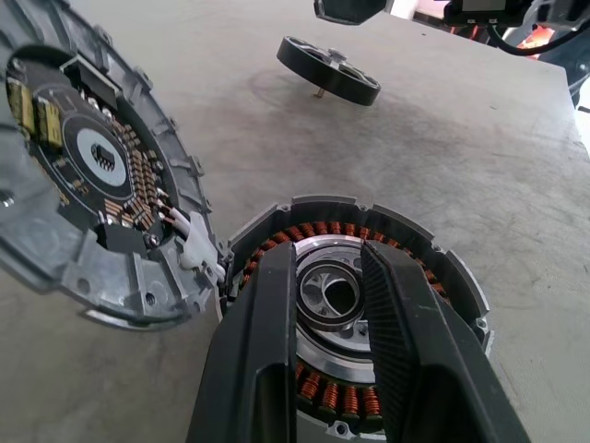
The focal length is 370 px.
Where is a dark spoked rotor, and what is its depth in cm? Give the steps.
Pixel: (324, 68)
Endpoints: (284, 38), (368, 105)
Apparent size = √((368 − 284)² + (105 − 38)²) = 107 px
Actual size ≈ 7.4 cm
Depth = focal length × actual size ÷ apparent size = 370 × 7.4 ÷ 107 = 25.6 cm
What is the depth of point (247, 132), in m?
0.220
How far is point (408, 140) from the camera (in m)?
0.252
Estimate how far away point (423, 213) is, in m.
0.195
